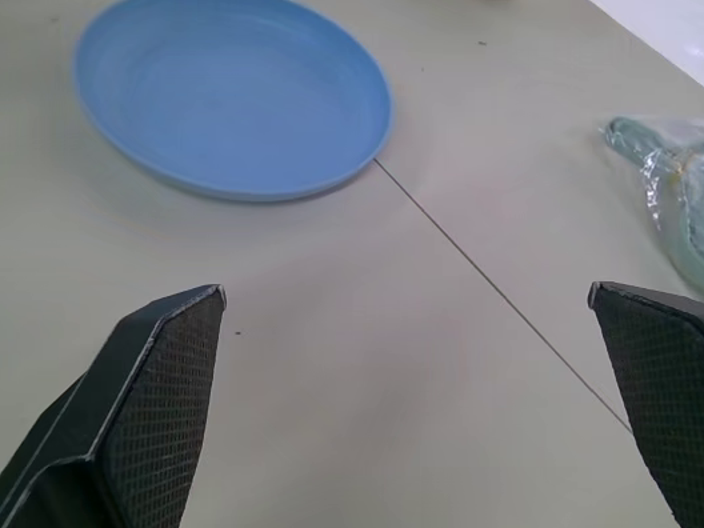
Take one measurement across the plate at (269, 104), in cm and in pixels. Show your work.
True span ≈ 20.0 cm
Edges: (79, 41), (383, 143)
Apparent span = √((383 - 79)² + (143 - 41)²) = 321 px
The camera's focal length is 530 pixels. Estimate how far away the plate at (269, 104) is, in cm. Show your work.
Distance = focal length × true span / apparent span = 530 × 20.0 / 321 = 33.0 cm
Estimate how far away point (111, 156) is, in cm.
29.8
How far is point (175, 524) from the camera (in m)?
0.07
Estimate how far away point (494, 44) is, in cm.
51.6
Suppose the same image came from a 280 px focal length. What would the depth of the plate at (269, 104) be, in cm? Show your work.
Distance = focal length × true span / apparent span = 280 × 20.0 / 321 = 17.4 cm
